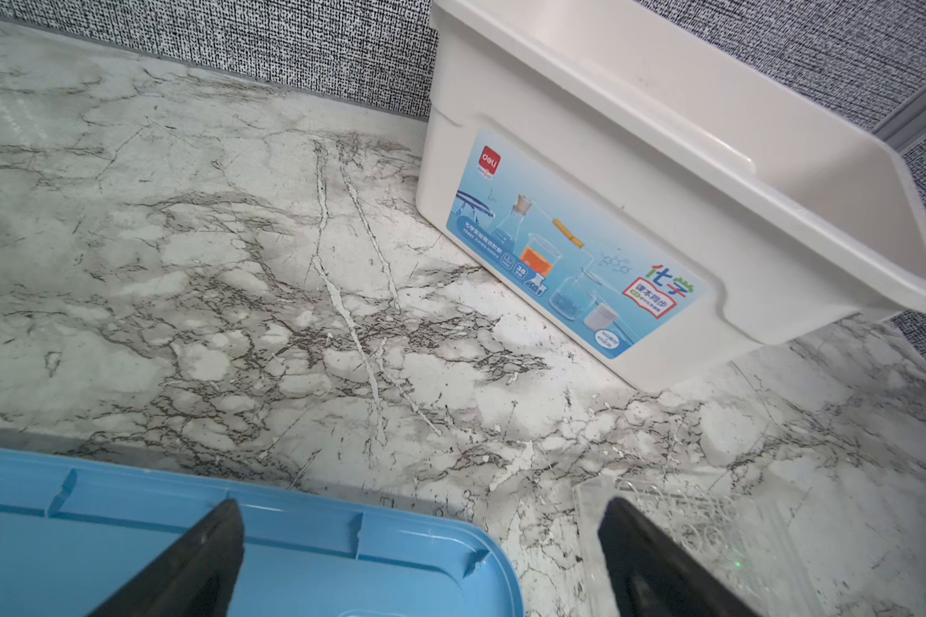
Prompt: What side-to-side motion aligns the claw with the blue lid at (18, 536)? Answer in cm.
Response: Measured left/right from the fingertips, the blue lid at (18, 536) sits 18.6 cm left.

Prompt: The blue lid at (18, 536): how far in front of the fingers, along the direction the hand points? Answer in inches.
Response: Along the tool axis, the blue lid at (18, 536) sits beyond the tool tip by 1.9 in.

